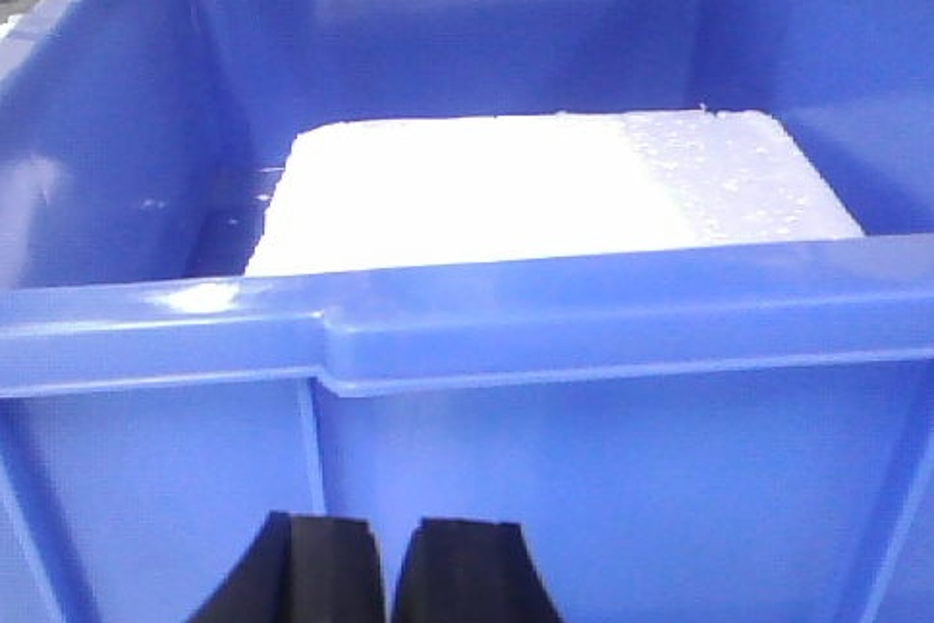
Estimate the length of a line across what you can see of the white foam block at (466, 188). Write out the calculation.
True size ≈ 24.5 cm
Opposite edges: (270, 202), (813, 166)
Size in pixels = √((813 − 270)² + (202 − 166)²) = 544 px
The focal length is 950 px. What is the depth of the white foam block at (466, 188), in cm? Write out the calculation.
Depth = focal length × true size / size in pixels = 950 × 24.5 / 544 = 42.8 cm
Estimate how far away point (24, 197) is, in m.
0.30
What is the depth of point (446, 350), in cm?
17.2
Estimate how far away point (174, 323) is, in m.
0.17
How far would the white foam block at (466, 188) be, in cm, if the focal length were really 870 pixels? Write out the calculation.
Depth = focal length × true size / size in pixels = 870 × 24.5 / 544 = 39.2 cm
